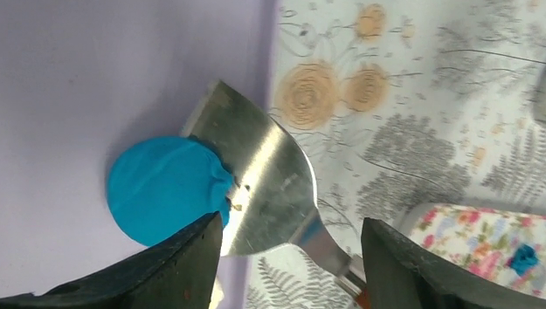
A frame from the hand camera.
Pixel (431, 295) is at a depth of 73 mm.
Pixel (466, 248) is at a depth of 346 mm.
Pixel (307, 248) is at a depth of 185 mm.
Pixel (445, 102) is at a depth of 265 mm.
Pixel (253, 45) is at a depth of 192 mm.
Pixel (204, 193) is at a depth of 175 mm.
